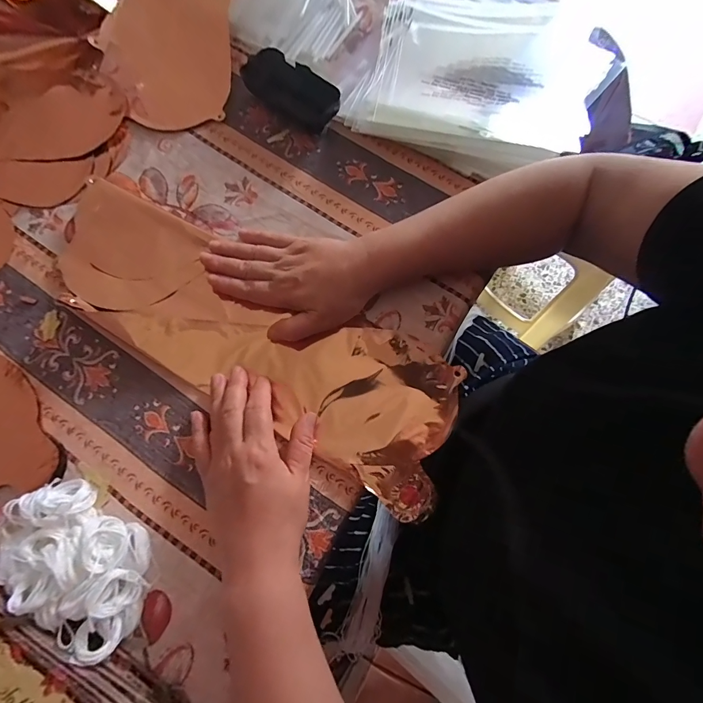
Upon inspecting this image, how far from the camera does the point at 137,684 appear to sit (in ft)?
0.830

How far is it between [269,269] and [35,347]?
22.1 cm

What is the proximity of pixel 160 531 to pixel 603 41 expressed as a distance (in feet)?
2.326

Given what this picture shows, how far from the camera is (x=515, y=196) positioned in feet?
0.997

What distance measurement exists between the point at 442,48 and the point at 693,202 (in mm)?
328

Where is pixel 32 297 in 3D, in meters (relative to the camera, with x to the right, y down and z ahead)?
(-0.296, -0.050, 0.345)

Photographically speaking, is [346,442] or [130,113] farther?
[130,113]

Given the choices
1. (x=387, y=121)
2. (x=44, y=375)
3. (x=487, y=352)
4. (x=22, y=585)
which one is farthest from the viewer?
(x=487, y=352)

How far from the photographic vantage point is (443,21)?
1.412 ft

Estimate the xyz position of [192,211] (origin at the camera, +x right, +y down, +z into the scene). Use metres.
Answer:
(-0.161, -0.141, 0.375)

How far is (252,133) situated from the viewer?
1.315ft

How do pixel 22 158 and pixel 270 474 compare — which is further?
pixel 22 158

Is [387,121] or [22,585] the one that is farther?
[387,121]

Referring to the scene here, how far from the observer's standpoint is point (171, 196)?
14.89 inches

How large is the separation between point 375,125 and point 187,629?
47.2 cm

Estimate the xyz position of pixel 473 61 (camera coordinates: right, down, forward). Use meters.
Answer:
(0.137, -0.323, 0.407)

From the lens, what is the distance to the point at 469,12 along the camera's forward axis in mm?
437

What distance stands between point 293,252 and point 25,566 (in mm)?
316

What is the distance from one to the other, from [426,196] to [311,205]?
120 millimetres

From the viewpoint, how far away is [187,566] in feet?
0.926

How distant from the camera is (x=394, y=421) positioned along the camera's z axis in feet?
1.019

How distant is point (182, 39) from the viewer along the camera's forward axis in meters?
0.427

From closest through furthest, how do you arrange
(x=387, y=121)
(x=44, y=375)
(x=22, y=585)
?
(x=22, y=585)
(x=44, y=375)
(x=387, y=121)
